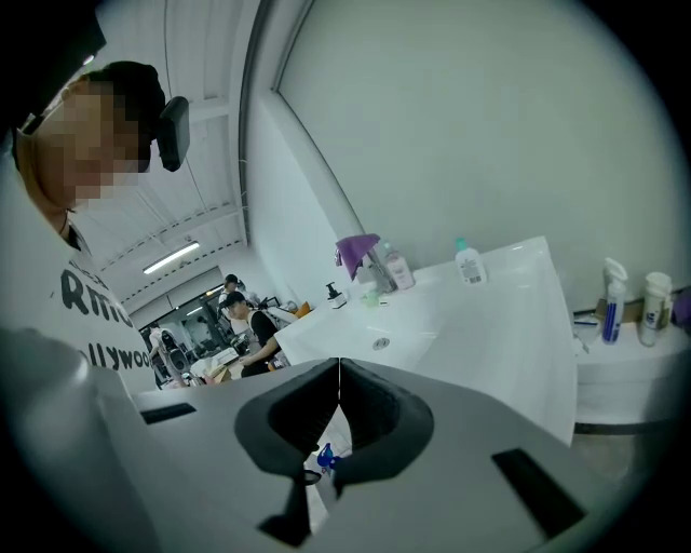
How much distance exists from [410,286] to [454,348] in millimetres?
348

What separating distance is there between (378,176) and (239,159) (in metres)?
1.91

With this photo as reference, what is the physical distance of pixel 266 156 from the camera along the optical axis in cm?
110.0

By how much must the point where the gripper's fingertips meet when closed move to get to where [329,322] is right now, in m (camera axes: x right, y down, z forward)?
(-0.055, 0.142, 0.613)

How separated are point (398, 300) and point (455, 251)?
34.4 centimetres

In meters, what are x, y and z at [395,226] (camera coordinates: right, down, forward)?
(0.262, -0.266, 0.776)

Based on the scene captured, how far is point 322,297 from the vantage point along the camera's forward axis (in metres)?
1.46

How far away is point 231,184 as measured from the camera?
200.3 centimetres

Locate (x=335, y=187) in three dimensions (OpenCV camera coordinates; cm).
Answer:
(-5.1, -56.1, 91.8)

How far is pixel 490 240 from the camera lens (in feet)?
1.53

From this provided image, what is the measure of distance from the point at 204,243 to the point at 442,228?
14.181 ft

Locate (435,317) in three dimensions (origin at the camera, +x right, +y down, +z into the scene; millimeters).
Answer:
(218, 89, 351)

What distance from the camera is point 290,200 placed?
3.614ft

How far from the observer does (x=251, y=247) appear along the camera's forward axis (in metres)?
3.94

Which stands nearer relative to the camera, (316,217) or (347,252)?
(347,252)

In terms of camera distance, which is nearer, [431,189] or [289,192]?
[431,189]

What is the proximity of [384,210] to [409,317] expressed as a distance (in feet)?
1.89

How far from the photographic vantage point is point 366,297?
675 mm

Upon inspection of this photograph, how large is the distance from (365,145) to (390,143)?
14.4 centimetres

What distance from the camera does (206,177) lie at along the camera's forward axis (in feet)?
5.19

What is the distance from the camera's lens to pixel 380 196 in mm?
755

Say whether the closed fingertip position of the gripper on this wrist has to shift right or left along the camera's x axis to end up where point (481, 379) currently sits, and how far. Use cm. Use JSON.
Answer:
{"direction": "right", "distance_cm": 18.3}

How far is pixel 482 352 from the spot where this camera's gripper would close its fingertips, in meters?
0.23

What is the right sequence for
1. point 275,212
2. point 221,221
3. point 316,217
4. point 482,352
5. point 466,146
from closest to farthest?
point 482,352, point 466,146, point 316,217, point 275,212, point 221,221

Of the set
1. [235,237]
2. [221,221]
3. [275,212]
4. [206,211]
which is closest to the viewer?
[275,212]

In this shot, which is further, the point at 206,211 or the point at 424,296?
the point at 206,211

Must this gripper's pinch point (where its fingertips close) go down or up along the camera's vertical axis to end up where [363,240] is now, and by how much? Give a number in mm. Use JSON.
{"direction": "up", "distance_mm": 197}
